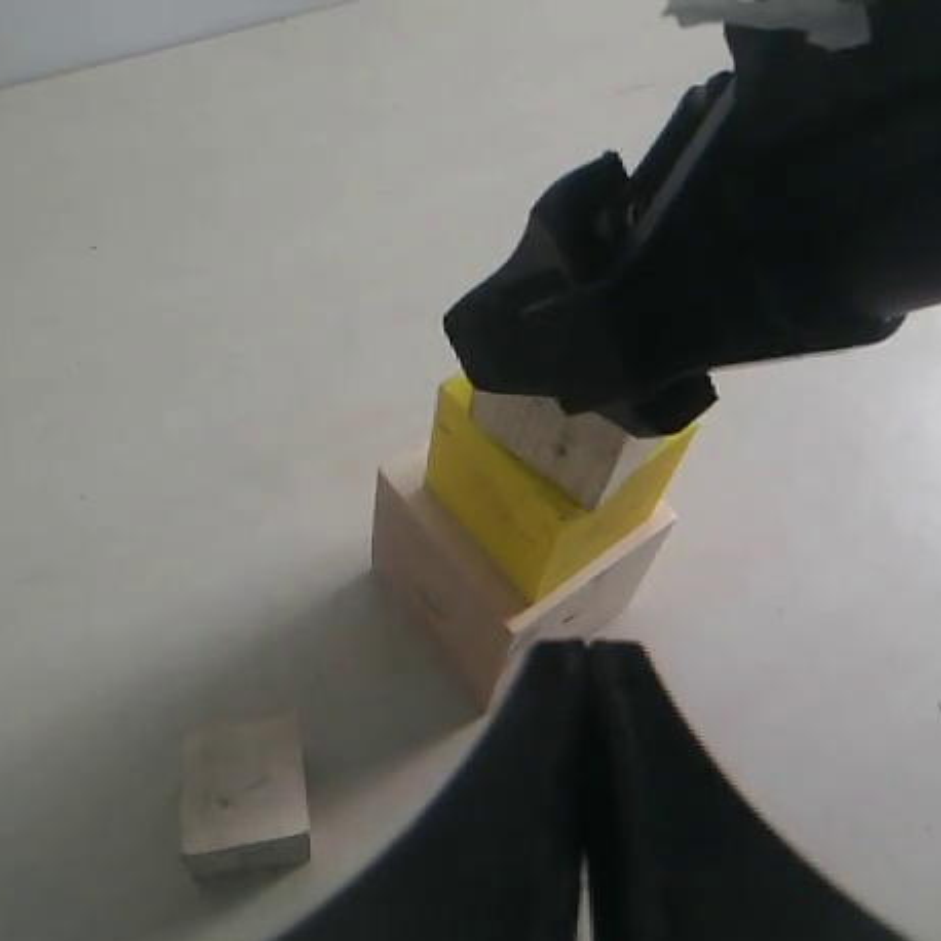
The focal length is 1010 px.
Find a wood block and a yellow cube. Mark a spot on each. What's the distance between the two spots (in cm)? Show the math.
Wood block: pixel (245, 820), depth: about 32.8 cm
Yellow cube: pixel (529, 524), depth: about 31.5 cm
Offset across the image: about 13.3 cm
Depth offset = 32.8 - 31.5 = 1.3 cm
Straight-line distance = sqrt(offset across the image^2 + depth offset^2) = sqrt(13.3^2 + 1.3^2) = 13.4 cm
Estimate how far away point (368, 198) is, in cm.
54.6
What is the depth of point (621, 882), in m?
0.074
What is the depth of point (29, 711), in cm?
37.1
